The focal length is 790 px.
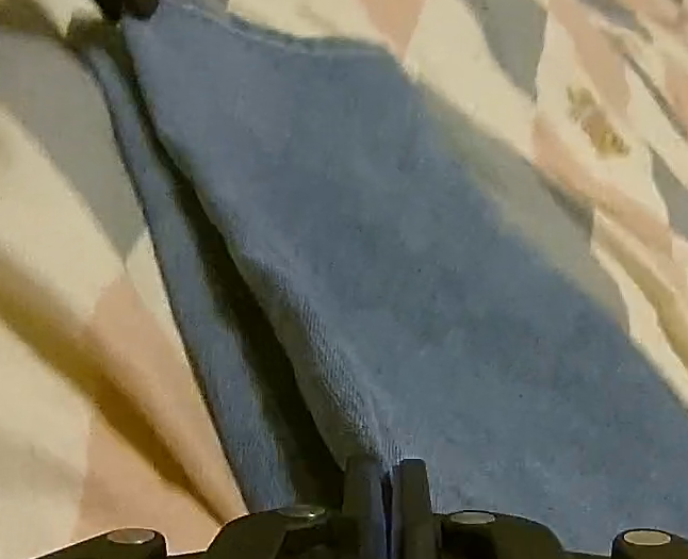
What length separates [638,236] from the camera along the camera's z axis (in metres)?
0.51

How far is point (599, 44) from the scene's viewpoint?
2.359ft

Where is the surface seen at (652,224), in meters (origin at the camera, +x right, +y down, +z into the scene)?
(0.217, -0.040, 0.531)

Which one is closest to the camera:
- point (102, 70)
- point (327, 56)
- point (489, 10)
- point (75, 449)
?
point (75, 449)

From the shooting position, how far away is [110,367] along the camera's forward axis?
18.5 cm

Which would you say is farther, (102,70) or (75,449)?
(102,70)

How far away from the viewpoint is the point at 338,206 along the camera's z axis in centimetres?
28.9

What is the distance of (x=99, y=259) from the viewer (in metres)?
0.21

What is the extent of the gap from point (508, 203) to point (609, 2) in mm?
740

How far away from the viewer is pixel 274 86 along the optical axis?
332 millimetres

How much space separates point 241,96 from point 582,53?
0.47 meters

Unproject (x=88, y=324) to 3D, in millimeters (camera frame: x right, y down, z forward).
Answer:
(-63, 11, 189)

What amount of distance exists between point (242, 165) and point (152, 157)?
0.03 m

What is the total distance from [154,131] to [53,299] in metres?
0.10

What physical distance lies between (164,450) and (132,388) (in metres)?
0.02

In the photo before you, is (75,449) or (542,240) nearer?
(75,449)

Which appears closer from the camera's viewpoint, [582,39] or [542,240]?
[542,240]

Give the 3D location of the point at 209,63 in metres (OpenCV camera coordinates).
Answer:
(-0.056, -0.089, 0.318)

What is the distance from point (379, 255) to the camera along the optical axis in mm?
281

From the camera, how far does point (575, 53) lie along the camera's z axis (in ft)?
2.19

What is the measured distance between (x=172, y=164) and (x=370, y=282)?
3.06 inches

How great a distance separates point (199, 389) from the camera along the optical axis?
19.9 centimetres

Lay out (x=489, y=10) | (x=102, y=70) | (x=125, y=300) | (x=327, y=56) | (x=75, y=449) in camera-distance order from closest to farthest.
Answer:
(x=75, y=449)
(x=125, y=300)
(x=102, y=70)
(x=327, y=56)
(x=489, y=10)
